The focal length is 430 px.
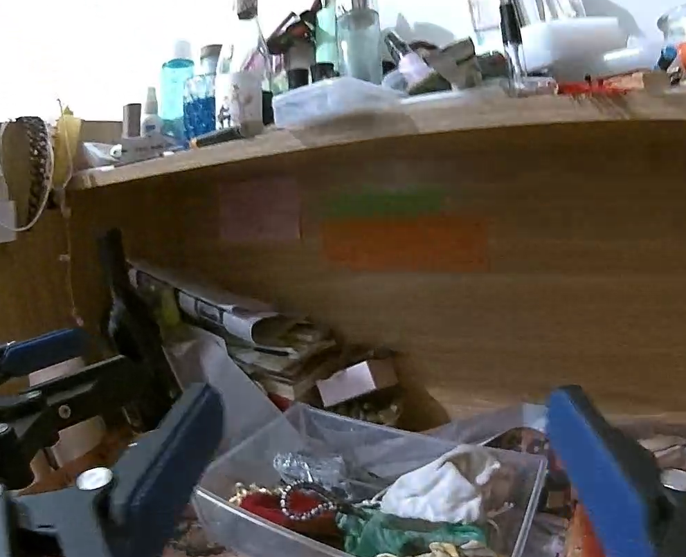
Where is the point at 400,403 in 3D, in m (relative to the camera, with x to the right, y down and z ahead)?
(0.066, 0.146, 0.484)

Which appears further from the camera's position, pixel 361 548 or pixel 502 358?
pixel 502 358

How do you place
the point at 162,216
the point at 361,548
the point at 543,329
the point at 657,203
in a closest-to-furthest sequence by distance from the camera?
1. the point at 361,548
2. the point at 657,203
3. the point at 543,329
4. the point at 162,216

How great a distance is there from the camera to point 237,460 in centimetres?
35.0

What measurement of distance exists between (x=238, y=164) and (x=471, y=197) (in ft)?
0.796

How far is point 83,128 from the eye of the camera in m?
0.453

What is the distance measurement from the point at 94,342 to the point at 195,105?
33.2 centimetres

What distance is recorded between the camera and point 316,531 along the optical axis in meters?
0.284

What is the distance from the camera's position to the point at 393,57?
35.7 cm

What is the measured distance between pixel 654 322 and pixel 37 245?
709 millimetres

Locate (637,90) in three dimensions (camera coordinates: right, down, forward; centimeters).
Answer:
(15.1, -9.9, 16.8)

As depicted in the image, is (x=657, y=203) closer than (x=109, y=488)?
No

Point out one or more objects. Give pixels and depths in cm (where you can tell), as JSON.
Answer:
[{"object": "white cloth", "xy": [444, 486], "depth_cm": 28.0}, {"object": "clear plastic bin", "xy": [327, 552]}, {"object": "red cloth", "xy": [265, 506], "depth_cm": 29.7}, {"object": "green cloth", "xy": [396, 535], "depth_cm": 25.5}]

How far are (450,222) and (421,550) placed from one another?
0.328 metres

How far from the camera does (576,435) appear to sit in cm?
8.4

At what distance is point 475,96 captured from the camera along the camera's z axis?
216 millimetres

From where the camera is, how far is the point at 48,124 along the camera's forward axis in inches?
15.62

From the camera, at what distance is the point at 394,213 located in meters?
0.480
